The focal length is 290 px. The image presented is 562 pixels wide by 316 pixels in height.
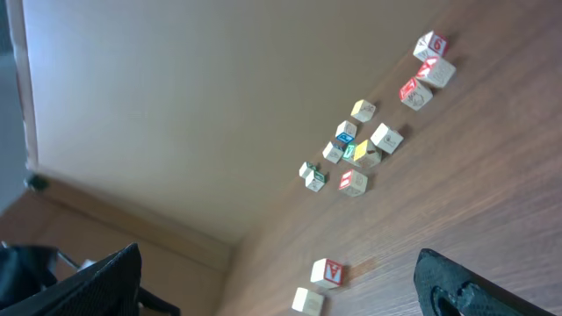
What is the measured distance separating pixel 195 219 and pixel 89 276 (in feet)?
3.407

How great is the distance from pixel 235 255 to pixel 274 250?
0.392m

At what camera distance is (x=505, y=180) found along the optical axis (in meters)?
0.241

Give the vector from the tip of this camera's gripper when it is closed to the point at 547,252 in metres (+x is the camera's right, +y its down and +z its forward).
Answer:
(0.183, 0.030, 0.097)

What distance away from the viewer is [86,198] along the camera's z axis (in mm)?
1034

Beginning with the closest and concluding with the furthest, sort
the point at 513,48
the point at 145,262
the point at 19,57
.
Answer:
the point at 513,48 → the point at 19,57 → the point at 145,262

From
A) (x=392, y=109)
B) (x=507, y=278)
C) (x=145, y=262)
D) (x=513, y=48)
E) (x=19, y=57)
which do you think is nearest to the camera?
(x=507, y=278)

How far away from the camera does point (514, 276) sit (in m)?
0.203

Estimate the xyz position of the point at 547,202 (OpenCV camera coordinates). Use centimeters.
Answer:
(19.6, 3.3, 20.5)

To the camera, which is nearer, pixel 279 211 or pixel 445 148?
pixel 445 148

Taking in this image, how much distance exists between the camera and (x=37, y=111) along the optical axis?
82.8 cm

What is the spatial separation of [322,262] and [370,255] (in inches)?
2.75

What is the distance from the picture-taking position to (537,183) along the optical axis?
21.6cm

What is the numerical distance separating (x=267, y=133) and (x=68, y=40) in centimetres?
51.1

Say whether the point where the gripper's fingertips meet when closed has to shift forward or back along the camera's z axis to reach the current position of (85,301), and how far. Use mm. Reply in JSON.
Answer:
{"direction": "back", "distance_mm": 27}

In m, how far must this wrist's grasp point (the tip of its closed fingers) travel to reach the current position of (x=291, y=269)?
0.485

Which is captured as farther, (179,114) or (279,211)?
(279,211)

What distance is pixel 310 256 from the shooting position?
1.640ft

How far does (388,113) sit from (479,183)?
245 mm

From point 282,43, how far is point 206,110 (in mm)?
261

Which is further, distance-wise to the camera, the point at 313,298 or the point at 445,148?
the point at 313,298

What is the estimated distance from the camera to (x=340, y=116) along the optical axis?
2.171ft

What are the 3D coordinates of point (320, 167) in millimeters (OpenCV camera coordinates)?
(98, 23, 669)

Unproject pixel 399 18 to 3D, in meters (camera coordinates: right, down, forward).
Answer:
(0.216, -0.248, 0.505)

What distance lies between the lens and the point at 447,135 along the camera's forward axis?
32.9cm

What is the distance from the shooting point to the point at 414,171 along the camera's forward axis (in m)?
0.355

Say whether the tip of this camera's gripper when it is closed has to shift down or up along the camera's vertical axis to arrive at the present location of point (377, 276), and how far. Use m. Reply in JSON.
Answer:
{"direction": "down", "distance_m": 0.103}
